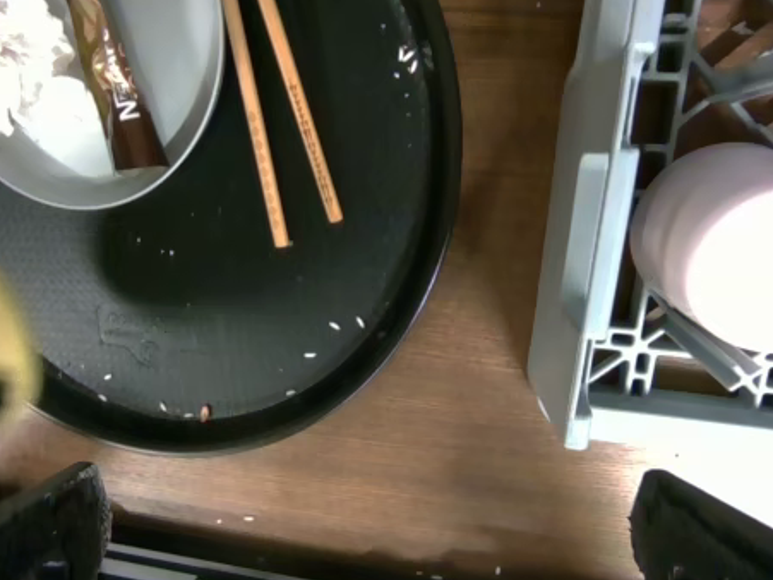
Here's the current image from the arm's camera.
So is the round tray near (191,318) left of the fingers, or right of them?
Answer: Left.
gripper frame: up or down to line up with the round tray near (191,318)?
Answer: Down.
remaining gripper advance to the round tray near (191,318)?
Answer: 23.3 centimeters.
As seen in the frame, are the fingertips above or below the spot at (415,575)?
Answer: Above.
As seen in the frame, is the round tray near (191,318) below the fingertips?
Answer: No.
